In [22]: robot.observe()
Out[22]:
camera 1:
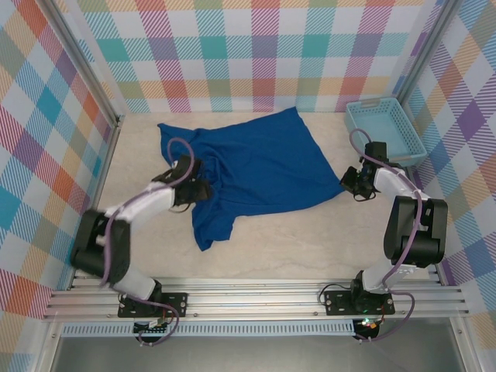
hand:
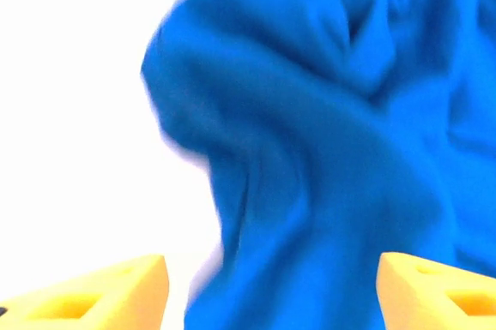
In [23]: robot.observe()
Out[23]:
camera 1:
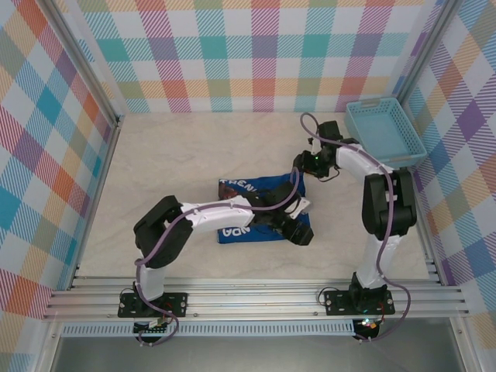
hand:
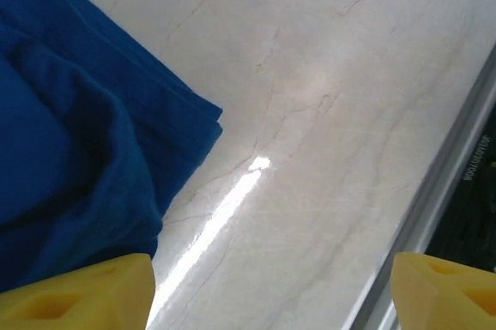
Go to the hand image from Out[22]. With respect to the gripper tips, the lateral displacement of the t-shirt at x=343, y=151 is 31 mm right.
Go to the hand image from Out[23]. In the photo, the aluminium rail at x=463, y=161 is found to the right of the gripper.
